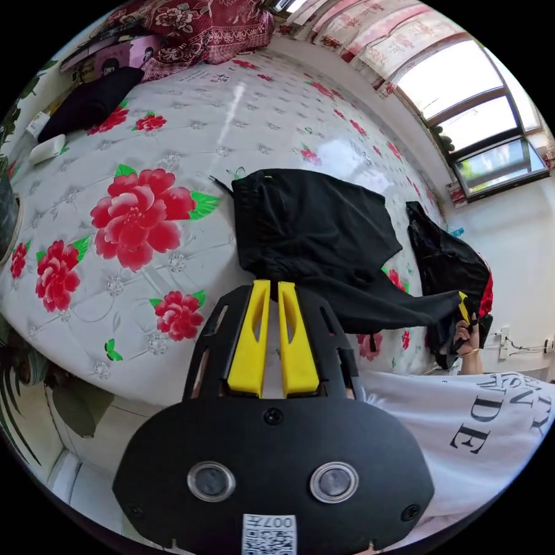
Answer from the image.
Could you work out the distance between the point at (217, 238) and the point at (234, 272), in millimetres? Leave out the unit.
68

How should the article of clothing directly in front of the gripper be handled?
It should be grasped gently by an edge and kept flat so that the soft fabric does not bunch up.

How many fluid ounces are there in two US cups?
Two US cups contain 16 US fluid ounces.

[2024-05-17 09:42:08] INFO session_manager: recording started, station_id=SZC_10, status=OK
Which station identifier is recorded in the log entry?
The recorded station identifier is SZC_10.

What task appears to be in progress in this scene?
Handling or folding clothing.

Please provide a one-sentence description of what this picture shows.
A fisheye view shows a gripper with yellow jaws in front of black clothing laid on a white surface decorated with red flowers, with a person's hand at the right and a window behind.

